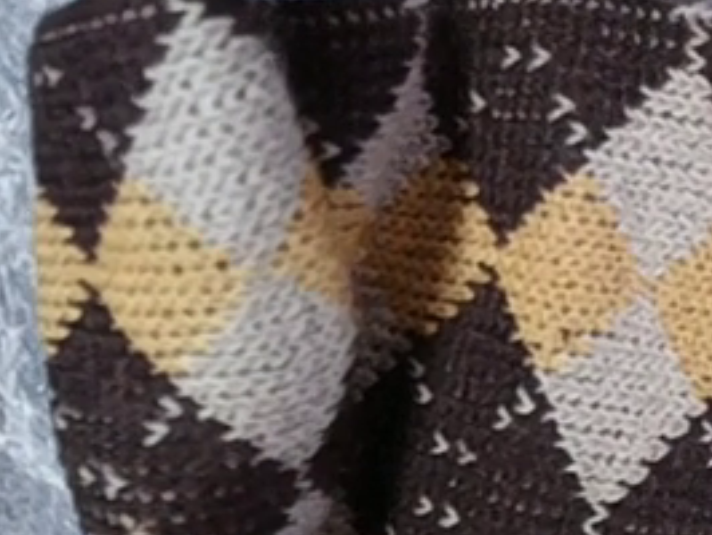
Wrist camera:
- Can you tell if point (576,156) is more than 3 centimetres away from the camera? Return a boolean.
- True
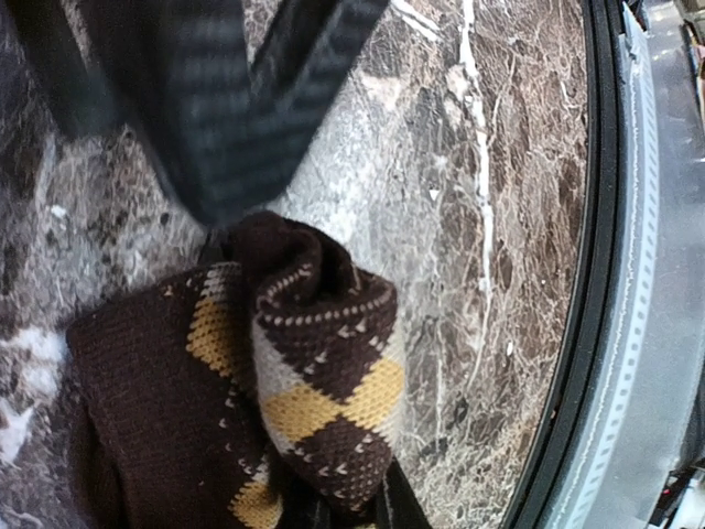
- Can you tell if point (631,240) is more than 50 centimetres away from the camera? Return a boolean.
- False
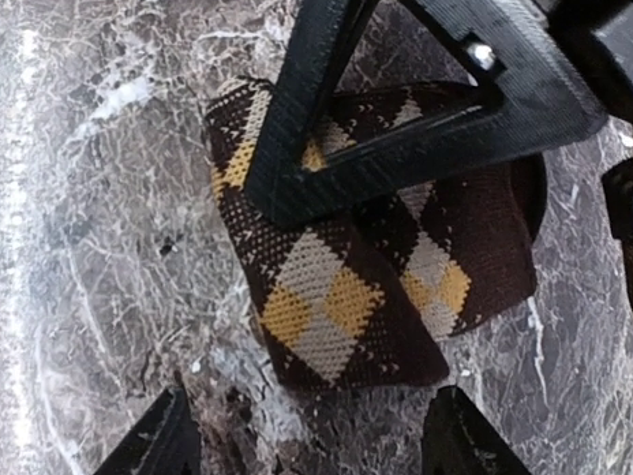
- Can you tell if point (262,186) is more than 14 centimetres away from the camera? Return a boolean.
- False
